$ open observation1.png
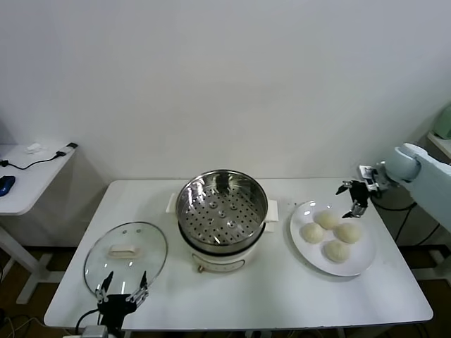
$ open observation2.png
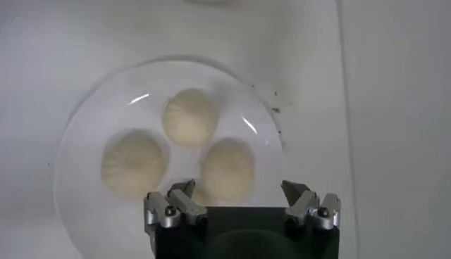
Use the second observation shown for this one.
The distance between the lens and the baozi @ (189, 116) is 33.5 centimetres.
